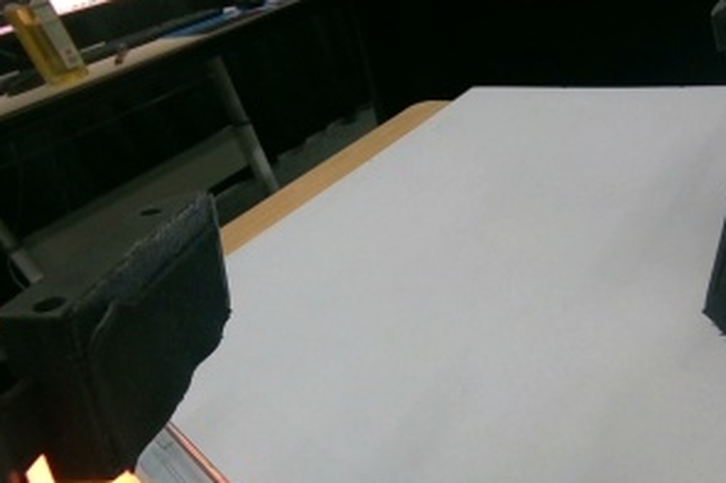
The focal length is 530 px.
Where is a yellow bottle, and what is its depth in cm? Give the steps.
Pixel: (30, 13)
Opposite edges: (14, 28), (50, 6)
Size in the image = sqrt((50 - 14)^2 + (28 - 6)^2) = 42 px
True size: about 7.8 cm
Depth = focal length * true size / size in the image = 530 * 7.8 / 42 = 98.4 cm
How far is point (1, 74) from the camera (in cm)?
128.2
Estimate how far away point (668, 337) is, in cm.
27.2
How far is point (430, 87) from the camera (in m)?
1.436
